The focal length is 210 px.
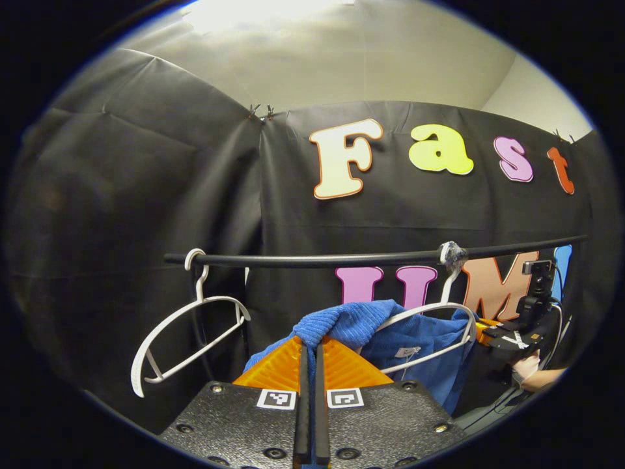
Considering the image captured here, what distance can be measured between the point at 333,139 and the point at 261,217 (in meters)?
0.430

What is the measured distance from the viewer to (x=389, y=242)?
23.28 inches

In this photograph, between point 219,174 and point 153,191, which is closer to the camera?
point 153,191

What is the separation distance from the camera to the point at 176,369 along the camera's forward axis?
0.180 m

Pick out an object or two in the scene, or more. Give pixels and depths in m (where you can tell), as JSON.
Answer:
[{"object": "black rail", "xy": [351, 259], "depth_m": 0.239}, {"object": "white hanger", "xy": [446, 304]}, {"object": "bare hanger", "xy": [181, 339]}, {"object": "blue garment", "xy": [351, 322]}]

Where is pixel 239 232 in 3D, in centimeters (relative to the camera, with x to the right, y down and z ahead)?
(-24.7, -0.7, 67.9)

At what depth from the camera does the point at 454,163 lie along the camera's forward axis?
527mm

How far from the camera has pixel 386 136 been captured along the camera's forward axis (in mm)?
627

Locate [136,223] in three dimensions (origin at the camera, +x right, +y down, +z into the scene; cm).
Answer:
(-39.9, -3.1, 34.7)

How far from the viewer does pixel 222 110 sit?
1.956 feet

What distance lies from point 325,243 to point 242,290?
0.368m

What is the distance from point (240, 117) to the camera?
27.44 inches

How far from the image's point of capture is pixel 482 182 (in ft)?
1.599

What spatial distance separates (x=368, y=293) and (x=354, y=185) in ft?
1.295

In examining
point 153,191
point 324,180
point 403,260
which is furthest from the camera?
point 324,180

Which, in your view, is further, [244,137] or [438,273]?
[244,137]

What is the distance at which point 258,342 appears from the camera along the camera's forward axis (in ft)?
2.385

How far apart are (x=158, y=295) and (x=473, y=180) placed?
0.969 m
